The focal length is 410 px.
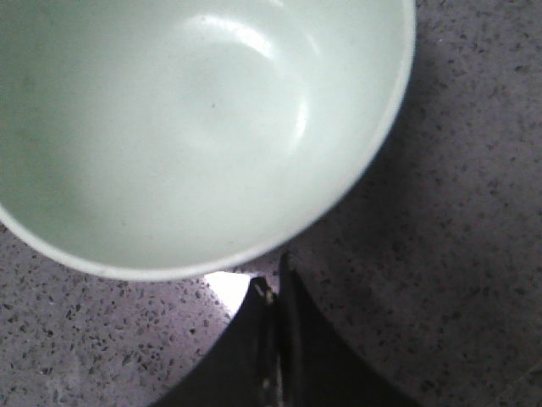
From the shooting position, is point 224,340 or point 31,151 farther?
point 31,151

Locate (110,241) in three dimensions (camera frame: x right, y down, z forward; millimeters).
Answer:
(-46, 13, 117)

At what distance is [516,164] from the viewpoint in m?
0.144

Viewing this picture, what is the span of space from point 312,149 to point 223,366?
0.087 metres

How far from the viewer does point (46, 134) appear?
0.139 metres

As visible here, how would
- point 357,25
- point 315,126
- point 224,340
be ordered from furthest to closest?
point 315,126 → point 357,25 → point 224,340

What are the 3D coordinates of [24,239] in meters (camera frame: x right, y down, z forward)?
(-0.064, 0.012, 0.107)

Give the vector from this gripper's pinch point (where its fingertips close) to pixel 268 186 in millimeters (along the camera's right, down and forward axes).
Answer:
(-3, -35, 28)

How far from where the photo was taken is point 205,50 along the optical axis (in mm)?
167

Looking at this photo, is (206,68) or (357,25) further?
(206,68)

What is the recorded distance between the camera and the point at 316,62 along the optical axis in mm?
148

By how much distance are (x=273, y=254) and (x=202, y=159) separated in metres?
0.045

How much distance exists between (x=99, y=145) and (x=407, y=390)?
13.7 cm

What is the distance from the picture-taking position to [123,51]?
166mm

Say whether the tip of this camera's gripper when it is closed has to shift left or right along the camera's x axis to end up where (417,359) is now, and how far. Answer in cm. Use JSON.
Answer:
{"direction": "right", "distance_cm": 4.7}

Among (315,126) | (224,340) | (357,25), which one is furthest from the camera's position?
(315,126)

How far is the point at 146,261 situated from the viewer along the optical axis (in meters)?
0.107

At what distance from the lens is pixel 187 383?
6.8 centimetres

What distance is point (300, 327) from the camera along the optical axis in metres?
0.085

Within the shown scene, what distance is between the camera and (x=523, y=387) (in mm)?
132

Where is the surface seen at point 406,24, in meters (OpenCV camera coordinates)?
(0.032, -0.042, 0.102)

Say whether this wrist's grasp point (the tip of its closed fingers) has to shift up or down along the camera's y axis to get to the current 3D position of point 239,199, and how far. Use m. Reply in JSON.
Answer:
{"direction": "up", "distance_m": 0.030}

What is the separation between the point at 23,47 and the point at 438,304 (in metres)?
0.160

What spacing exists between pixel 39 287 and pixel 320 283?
4.31 inches

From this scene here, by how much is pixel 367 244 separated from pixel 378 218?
0.033 feet

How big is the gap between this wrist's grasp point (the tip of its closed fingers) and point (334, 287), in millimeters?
35

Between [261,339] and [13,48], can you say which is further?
[13,48]
